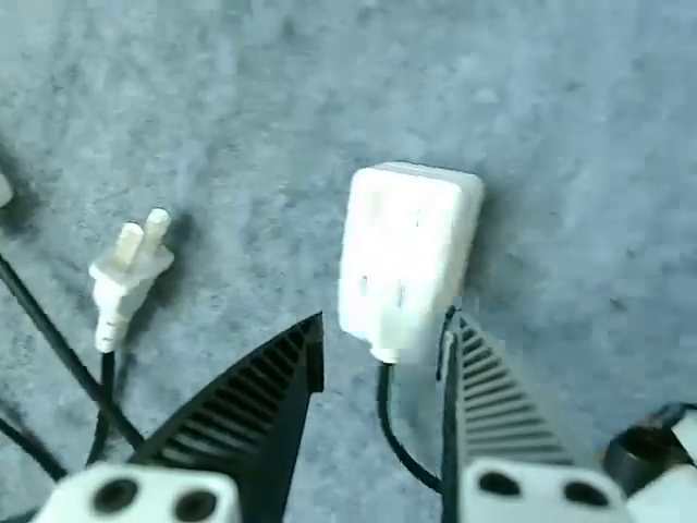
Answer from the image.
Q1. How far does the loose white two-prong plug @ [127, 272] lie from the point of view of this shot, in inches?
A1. I'd estimate 5.7 in.

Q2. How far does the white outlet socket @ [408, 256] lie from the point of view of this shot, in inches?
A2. I'd estimate 5.2 in.

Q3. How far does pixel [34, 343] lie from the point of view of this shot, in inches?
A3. I'd estimate 7.1 in.

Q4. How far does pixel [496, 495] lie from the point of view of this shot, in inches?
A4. I'd estimate 2.9 in.

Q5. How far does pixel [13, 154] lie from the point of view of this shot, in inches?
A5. I'd estimate 6.0 in.

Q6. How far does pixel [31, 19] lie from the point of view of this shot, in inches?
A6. I'd estimate 5.4 in.

